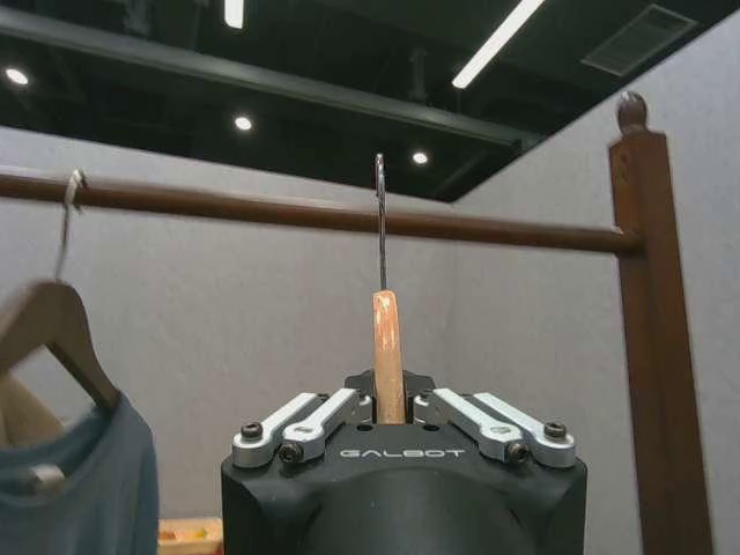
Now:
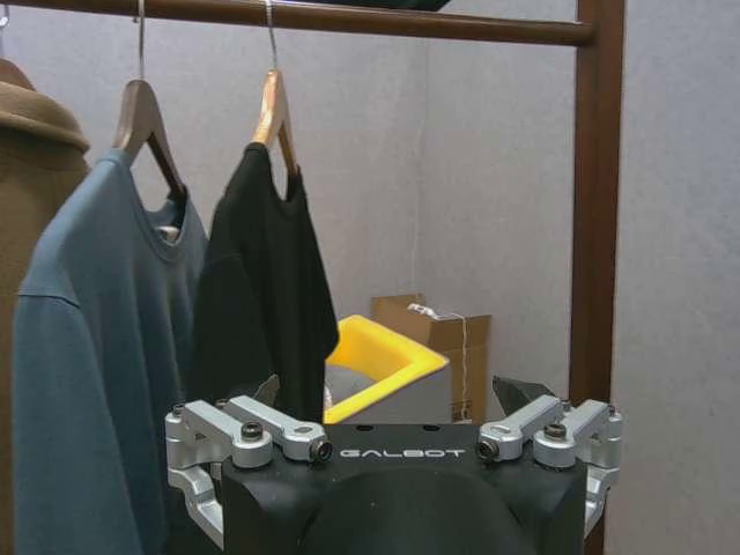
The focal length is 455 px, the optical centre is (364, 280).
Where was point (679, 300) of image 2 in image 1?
out of view
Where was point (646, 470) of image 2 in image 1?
out of view
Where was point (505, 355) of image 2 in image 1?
out of view
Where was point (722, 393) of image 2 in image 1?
out of view
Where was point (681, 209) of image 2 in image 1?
out of view
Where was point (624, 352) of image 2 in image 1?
out of view
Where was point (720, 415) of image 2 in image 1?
out of view
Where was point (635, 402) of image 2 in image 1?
out of view
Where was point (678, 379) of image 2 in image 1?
out of view
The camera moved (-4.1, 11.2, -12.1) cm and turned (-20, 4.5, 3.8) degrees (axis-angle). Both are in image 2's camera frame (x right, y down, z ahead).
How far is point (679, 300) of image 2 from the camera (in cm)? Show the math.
In image 1: out of view, so can't triangulate
Depth by eye ≈ 113.7 cm
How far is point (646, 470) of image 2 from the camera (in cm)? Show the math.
In image 1: out of view, so can't triangulate
Depth by eye ≈ 124.2 cm
